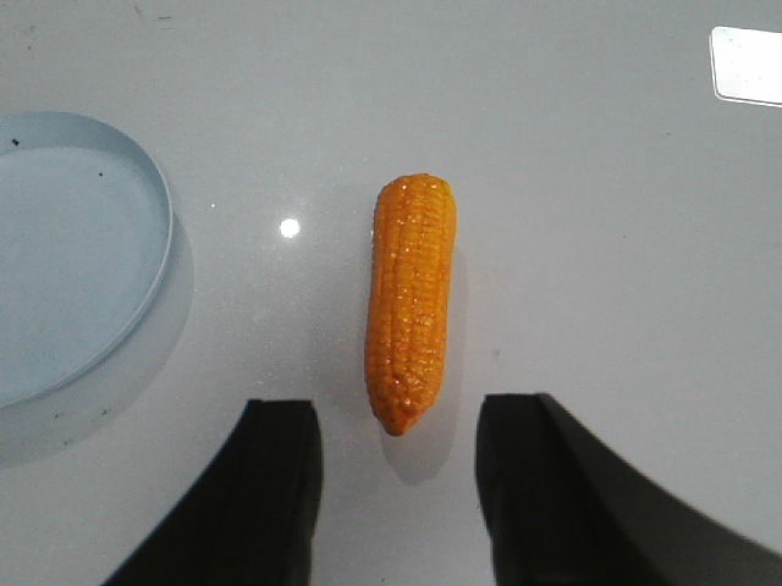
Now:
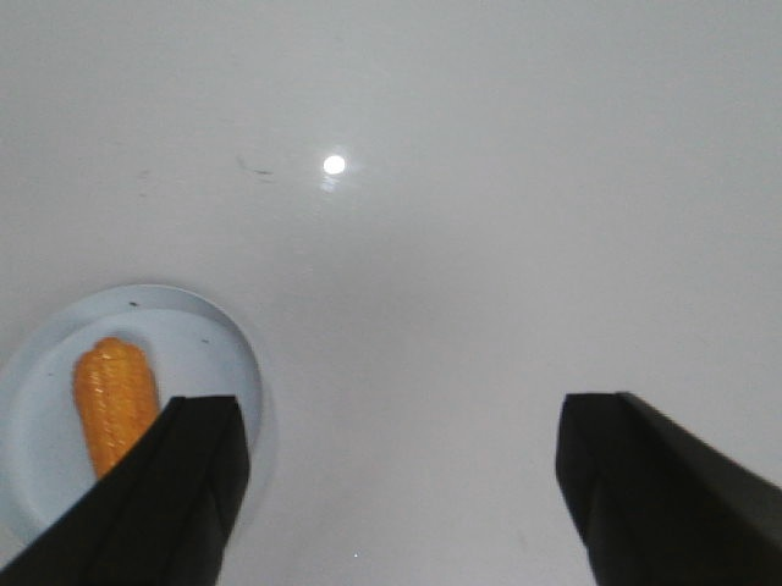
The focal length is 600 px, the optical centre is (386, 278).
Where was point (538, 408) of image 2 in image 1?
[492, 213]
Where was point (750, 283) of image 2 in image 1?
[707, 82]
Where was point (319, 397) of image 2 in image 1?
[238, 222]
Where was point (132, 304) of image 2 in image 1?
[15, 142]
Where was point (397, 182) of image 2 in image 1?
[320, 21]
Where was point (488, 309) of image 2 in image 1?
[427, 126]
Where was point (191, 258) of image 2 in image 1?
[88, 101]
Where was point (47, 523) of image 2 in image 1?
out of view
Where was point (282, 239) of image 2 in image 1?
[193, 78]
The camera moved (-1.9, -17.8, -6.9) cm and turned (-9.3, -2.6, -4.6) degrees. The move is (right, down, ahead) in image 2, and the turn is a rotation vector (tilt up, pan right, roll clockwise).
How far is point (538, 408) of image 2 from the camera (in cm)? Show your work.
Match in image 1: (492, 213)
Lens distortion: small
With the camera's turn undone = (492, 213) rotated by (9.3, 2.6, 4.6) degrees = (533, 121)
Shift in y = 121 - 408 = -287 px
Pixels from centre = 121 - 278 = -157 px
Depth = (focal length * move down - pixels from centre * move ahead) / shift = (600 * (-17.8) - (-157) * (-6.9)) / (-287) = (-10680 - 1083.3) / (-287) = -11763.3 / (-287) = 41.0 cm
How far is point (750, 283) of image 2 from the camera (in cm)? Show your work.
Match in image 1: (707, 82)
Lens distortion: small
With the camera's turn undone = (707, 82) rotated by (9.3, 2.6, 4.6) degrees = (787, -9)
Shift in y = -9 - 283 = -292 px
Pixels from centre = -9 - 278 = -287 px
Depth = (focal length * move down - pixels from centre * move ahead) / shift = (600 * (-17.8) - (-287) * (-6.9)) / (-292) = (-10680 - 1980.3) / (-292) = -12660.3 / (-292) = 43.4 cm
